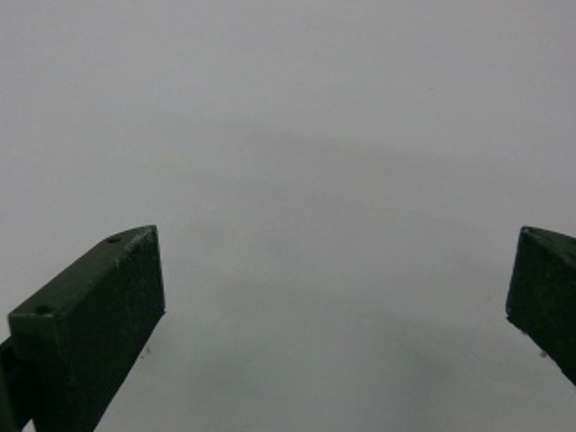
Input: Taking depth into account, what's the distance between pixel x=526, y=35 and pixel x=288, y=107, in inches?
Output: 6 in
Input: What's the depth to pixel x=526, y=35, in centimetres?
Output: 21 cm
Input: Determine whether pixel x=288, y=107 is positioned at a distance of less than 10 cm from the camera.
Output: No
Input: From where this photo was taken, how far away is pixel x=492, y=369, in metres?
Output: 0.12 m
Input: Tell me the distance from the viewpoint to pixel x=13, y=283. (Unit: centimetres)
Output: 12 cm
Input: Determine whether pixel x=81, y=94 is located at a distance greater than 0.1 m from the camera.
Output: Yes
